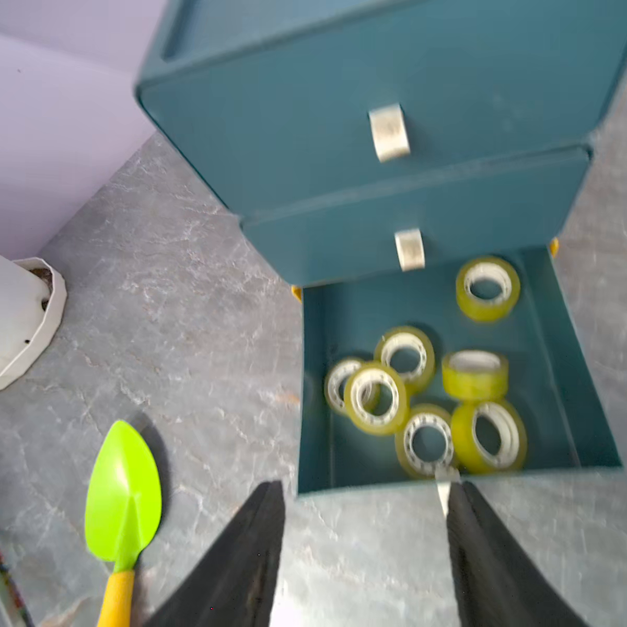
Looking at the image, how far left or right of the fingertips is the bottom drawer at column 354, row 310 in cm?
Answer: left: 0.8
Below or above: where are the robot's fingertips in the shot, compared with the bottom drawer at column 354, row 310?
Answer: below
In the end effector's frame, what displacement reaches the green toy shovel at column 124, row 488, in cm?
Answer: left: 20.1; down: 17.3; forward: 13.6
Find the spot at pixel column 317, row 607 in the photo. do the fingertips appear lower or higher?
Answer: higher
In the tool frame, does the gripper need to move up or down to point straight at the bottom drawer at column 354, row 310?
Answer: down
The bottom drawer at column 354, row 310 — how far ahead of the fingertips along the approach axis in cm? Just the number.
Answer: 22.4
